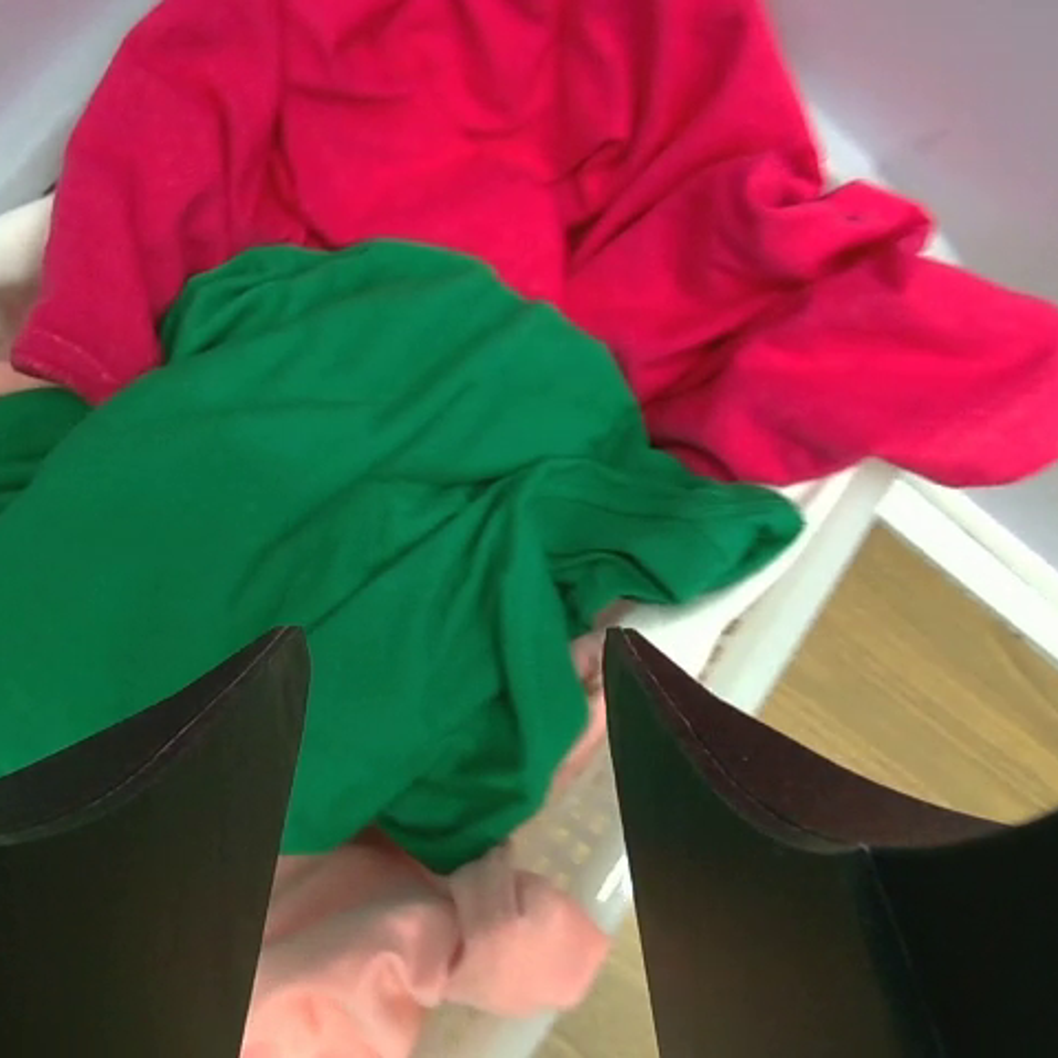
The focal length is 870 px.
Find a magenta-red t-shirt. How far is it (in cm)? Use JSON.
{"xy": [505, 155], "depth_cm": 29.9}
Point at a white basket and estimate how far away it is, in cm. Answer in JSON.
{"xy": [814, 552], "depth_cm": 26.5}
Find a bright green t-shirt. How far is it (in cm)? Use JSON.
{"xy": [307, 486], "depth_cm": 23.5}
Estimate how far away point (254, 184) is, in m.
0.264
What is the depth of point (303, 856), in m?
0.251
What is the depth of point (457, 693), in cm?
25.2
